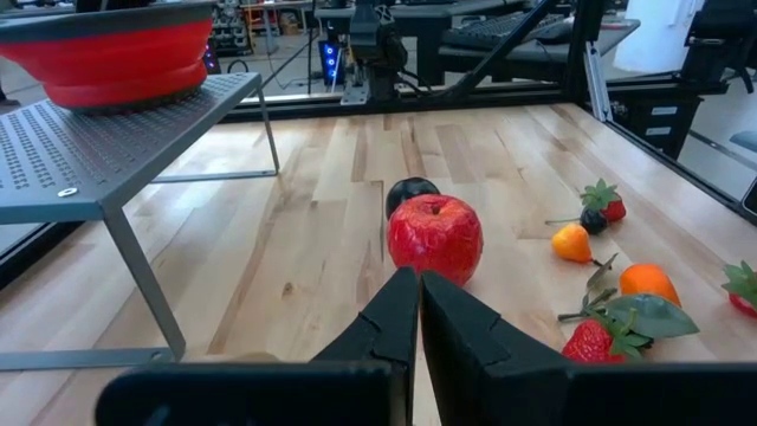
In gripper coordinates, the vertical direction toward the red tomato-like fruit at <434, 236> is down.
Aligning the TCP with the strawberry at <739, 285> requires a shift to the right.
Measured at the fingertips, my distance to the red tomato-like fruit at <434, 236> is 18.3 cm.
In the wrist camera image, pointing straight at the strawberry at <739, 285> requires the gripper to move down.
